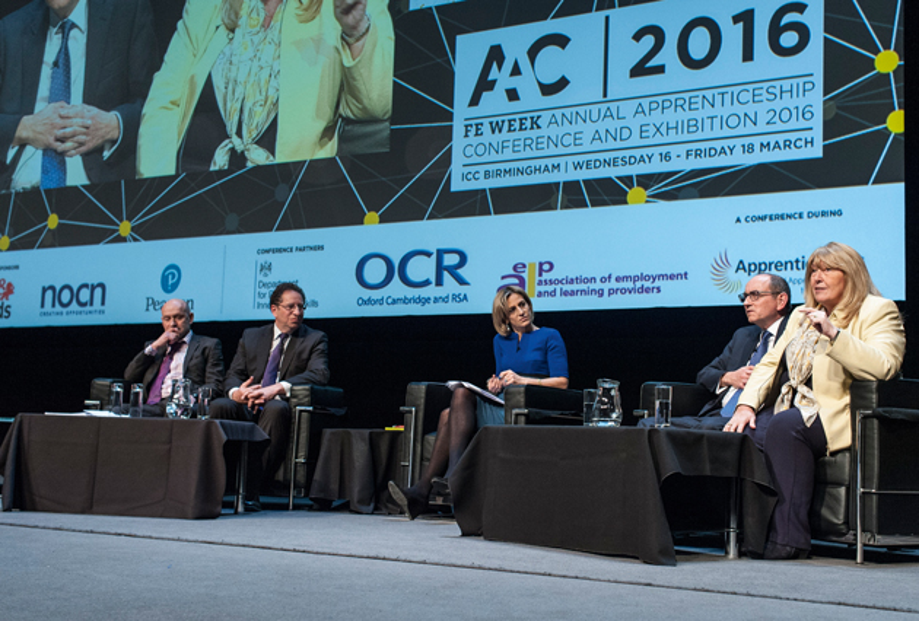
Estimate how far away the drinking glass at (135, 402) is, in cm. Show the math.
Opposite edges: (137, 383), (135, 417)
True size: about 14.6 cm
Apparent size = sqrt((137 - 135)^2 + (417 - 383)^2) = 34 px
Focal length: about 1000 px
Distance = focal length * true size / apparent size = 1000 * 14.6 / 34 = 429.4 cm
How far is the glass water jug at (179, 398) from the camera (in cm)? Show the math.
Opposite edges: (180, 378), (178, 418)
True size: about 17.0 cm
Apparent size = sqrt((180 - 178)^2 + (418 - 378)^2) = 40 px
Distance = focal length * true size / apparent size = 1000 * 17.0 / 40 = 425.0 cm
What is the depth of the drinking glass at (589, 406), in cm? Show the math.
Opposite edges: (590, 388), (590, 426)
True size: about 12.5 cm
Apparent size = 426 - 388 = 38 px
Distance = focal length * true size / apparent size = 1000 * 12.5 / 38 = 328.9 cm
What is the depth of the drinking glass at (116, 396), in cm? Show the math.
Opposite edges: (117, 382), (115, 413)
True size: about 13.9 cm
Apparent size = sqrt((117 - 115)^2 + (413 - 382)^2) = 31 px
Distance = focal length * true size / apparent size = 1000 * 13.9 / 31 = 448.4 cm
